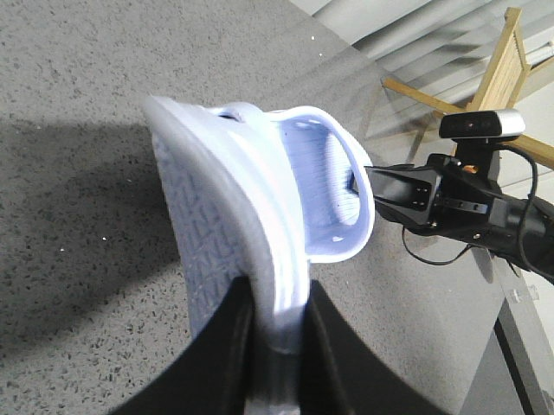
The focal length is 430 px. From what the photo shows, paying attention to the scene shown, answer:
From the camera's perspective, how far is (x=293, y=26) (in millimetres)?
604

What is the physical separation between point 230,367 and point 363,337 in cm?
43.0

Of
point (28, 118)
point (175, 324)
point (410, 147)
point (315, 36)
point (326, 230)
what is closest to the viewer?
point (28, 118)

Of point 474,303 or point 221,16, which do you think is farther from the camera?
point 474,303

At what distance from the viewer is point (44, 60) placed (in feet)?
0.82

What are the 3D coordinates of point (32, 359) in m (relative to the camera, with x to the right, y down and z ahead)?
(-0.111, 0.076, 0.195)

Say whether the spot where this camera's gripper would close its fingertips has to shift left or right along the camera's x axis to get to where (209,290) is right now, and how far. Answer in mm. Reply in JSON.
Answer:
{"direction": "left", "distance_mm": 20}

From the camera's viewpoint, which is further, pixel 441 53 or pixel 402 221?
pixel 441 53

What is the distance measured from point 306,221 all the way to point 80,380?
159mm

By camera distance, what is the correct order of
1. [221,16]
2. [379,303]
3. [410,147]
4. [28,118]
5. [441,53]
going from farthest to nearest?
[441,53] → [410,147] → [379,303] → [221,16] → [28,118]

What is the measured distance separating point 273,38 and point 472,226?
1.087 ft

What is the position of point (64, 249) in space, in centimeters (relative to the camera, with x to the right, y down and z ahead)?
(-11.1, 3.1, 22.4)

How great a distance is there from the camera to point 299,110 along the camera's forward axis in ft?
0.94

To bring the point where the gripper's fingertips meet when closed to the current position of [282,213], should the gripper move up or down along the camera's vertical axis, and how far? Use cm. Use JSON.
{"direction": "up", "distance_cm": 2.8}

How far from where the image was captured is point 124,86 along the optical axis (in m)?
0.30

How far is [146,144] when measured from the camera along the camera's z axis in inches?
11.64

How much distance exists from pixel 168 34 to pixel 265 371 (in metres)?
0.33

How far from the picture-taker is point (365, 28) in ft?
2.65

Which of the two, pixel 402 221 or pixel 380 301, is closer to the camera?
pixel 402 221

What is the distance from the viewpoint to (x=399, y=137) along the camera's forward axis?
2.966 ft

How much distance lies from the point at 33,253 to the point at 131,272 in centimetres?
5.6

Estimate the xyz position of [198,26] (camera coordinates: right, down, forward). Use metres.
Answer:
(-0.074, -0.154, 0.401)

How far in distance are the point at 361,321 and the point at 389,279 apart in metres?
0.13

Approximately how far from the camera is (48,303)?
0.21m

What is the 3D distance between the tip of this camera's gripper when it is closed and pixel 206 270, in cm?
2.6

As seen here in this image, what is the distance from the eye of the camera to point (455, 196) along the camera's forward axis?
0.36m

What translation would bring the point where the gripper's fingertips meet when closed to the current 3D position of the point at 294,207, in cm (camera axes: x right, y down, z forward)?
(0.5, -2.8, -0.6)
